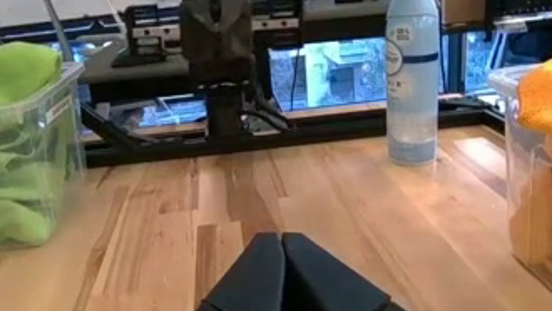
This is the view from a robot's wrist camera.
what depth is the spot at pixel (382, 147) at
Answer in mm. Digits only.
739

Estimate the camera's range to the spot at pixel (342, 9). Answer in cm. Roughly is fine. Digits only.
113

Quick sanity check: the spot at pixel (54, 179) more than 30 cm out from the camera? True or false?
true

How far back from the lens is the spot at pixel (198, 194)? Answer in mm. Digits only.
631

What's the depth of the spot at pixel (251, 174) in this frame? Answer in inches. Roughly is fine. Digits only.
27

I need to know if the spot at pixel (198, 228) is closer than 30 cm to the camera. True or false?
false

